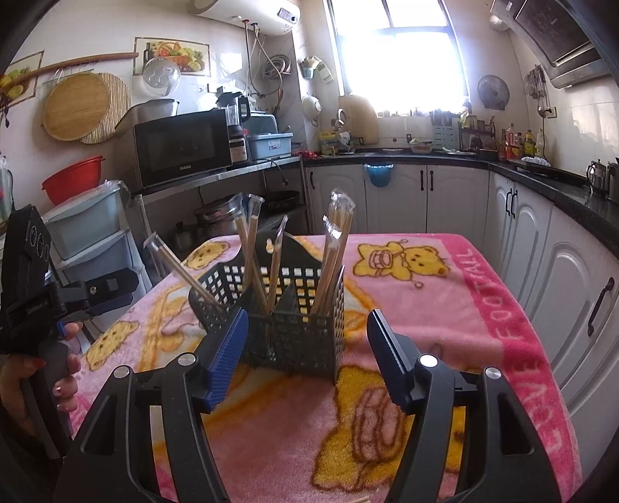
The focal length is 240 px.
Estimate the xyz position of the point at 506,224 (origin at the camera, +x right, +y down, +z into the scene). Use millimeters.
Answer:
(934, -140, 814)

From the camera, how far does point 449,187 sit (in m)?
1.202

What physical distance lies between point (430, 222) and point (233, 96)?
4.528ft

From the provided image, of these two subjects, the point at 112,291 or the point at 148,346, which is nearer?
the point at 112,291

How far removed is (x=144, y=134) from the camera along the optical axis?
63.5 cm

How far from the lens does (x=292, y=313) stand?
0.221 m

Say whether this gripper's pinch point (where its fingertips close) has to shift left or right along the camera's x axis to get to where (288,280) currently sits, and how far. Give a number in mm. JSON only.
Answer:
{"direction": "left", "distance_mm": 24}

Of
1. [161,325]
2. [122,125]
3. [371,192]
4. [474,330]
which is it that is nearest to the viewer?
[474,330]

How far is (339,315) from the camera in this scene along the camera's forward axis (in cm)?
25.0

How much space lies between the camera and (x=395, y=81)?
154.8 cm

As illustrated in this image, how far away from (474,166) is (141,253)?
183.0 centimetres

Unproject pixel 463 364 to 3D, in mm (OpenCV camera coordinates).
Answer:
(196, 138, 227)

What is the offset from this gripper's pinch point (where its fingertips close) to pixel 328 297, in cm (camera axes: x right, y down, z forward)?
(1.8, 0.1, 7.6)

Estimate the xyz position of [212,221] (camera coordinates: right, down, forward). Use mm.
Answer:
(-441, -155, 1036)

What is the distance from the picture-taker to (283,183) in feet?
5.766

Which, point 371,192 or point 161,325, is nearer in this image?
point 161,325

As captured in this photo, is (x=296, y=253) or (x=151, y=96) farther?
(x=151, y=96)

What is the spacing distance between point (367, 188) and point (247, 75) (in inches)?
50.65

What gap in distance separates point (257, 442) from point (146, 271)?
0.866 metres

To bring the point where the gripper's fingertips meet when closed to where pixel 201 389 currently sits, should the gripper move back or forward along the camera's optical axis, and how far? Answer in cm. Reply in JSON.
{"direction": "back", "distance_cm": 6.3}

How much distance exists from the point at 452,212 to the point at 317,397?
141.6 cm

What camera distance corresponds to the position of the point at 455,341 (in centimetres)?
25.0

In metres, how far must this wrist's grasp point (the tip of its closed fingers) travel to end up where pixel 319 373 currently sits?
0.166

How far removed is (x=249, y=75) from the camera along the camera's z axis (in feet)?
4.667

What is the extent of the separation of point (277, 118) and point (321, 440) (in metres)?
2.075

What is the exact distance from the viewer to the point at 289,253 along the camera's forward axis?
275 mm

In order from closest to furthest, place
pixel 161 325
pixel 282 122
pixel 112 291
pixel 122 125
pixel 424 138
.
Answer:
pixel 112 291
pixel 161 325
pixel 122 125
pixel 424 138
pixel 282 122
